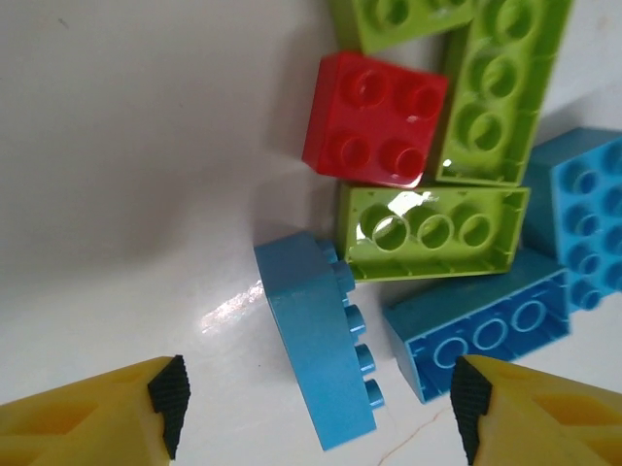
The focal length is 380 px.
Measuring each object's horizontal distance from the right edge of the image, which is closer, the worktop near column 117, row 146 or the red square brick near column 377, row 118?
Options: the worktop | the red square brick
the red square brick
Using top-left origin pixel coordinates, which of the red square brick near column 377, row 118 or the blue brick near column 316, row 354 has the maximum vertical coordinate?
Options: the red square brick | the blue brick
the blue brick
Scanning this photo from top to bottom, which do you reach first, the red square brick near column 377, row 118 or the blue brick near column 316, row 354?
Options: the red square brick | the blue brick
the red square brick
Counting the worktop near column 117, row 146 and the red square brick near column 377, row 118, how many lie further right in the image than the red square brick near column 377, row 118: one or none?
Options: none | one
none
